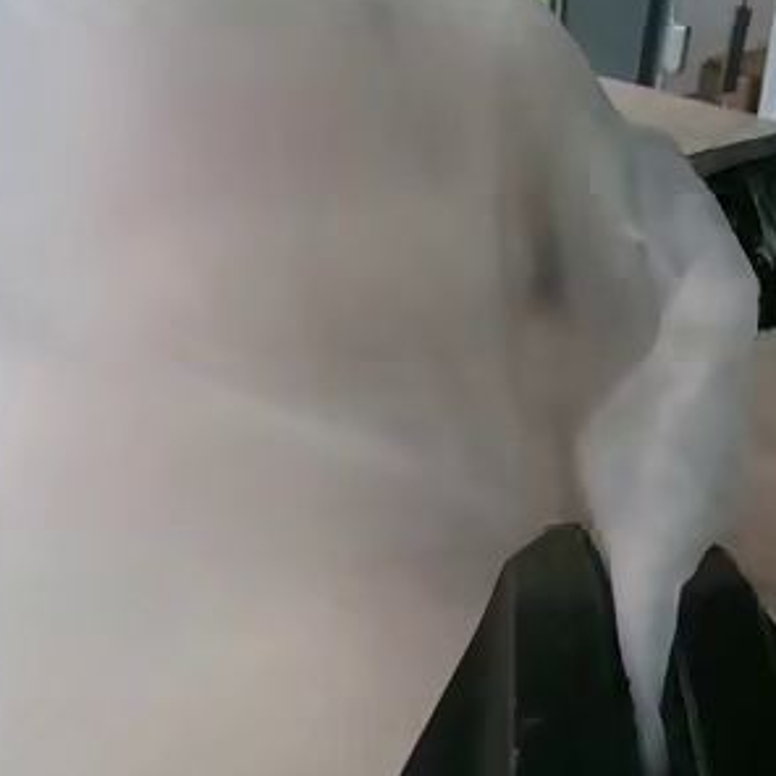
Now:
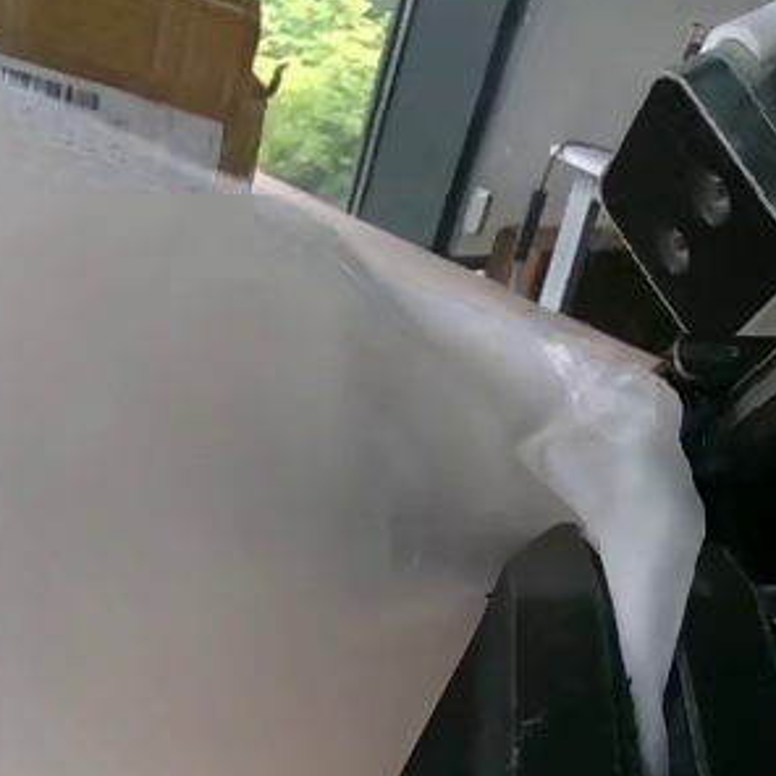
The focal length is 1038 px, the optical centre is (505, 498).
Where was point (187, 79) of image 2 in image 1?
out of view
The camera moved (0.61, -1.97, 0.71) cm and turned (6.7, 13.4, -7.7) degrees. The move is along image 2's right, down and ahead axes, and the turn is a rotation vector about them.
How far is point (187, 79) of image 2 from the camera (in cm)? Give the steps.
In image 1: out of view, so can't triangulate
Depth by eye: about 42.8 cm
